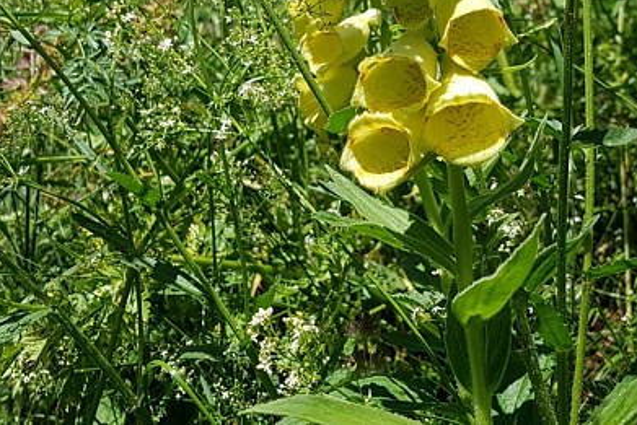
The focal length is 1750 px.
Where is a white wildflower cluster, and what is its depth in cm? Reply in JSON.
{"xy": [287, 349], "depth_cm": 77.3}
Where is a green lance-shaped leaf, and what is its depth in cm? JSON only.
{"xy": [497, 284], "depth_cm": 65.9}
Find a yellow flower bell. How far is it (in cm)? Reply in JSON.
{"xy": [466, 121], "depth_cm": 68.3}
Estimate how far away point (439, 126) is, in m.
0.682
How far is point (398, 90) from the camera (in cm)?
68.6
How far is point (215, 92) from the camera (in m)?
0.879
